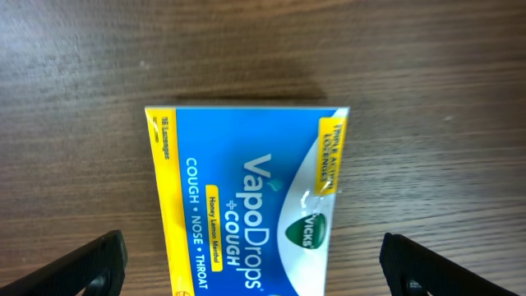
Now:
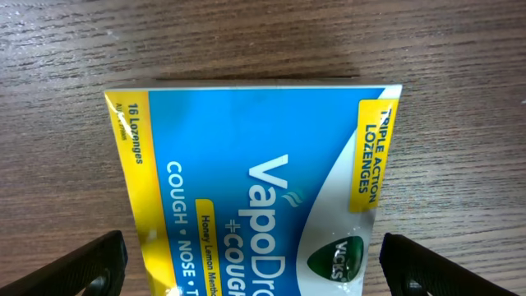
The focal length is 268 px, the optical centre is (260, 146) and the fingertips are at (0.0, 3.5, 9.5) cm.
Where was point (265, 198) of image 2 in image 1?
[254, 184]
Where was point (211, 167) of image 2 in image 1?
[217, 162]
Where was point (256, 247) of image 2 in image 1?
[248, 221]
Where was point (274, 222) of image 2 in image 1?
[261, 202]
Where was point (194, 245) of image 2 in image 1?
[203, 219]
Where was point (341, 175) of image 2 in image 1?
[308, 169]
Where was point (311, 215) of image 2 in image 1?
[287, 197]
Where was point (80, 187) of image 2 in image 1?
[111, 179]
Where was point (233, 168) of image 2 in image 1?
[232, 163]
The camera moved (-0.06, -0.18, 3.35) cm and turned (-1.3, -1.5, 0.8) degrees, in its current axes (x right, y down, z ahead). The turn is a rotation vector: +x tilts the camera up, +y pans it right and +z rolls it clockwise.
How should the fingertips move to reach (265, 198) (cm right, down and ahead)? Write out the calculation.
Match in image 1: (254, 184)
Lens distortion: small
With the camera's turn undone = (254, 184) rotated by (1.3, 1.5, -0.8) degrees = (262, 178)
Disparity in y = 178 − 198 = -20 px
Pixels from centre = 178 − 146 = 32 px
Depth = (focal length × move down − pixels from centre × move ahead) ÷ disparity = (268 × (-0.18) − 32 × 3.35) ÷ (-20) = (-48.24 − 107.2) ÷ (-20) = -155.44 ÷ (-20) = 7.8 cm
Right of the camera = (x − centre x) × depth ÷ focal length = (265 − 260) × 7.8 ÷ 268 = 0.1 cm
Down from the camera = (y − centre y) × depth ÷ focal length = (198 − 146) × 7.8 ÷ 268 = 1.5 cm
Offset = (right, down, depth) − fingertips = (0.1, 1.5, 7.8) − (0.0, 3.5, 9.5) = (0.1, -2.0, -1.7) cm
Is that point where the fingertips would close? no
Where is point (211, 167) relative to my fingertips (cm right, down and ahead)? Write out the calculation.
Match in image 1: (217, 162)
Lens distortion: small
With the camera's turn undone = (217, 162) rotated by (1.3, 1.5, -0.8) degrees = (224, 156)
Disparity in x = 224 − 211 = 13 px
Pixels from centre = 224 − 260 = -36 px
Depth = (focal length × move right − pixels from centre × move ahead) ÷ disparity = (268 × (-0.06) − (-36) × 3.35) ÷ 13 = (-16.08 − (-120.6)) ÷ 13 = 104.52 ÷ 13 = 8.0 cm
Right of the camera = (x − centre x) × depth ÷ focal length = (211 − 260) × 8.0 ÷ 268 = -1.5 cm
Down from the camera = (y − centre y) × depth ÷ focal length = (167 − 146) × 8.0 ÷ 268 = 0.6 cm
Offset = (right, down, depth) − fingertips = (-1.5, 0.6, 8.0) − (0.0, 3.5, 9.5) = (-1.5, -2.9, -1.5) cm
Is that point where the fingertips would close? no
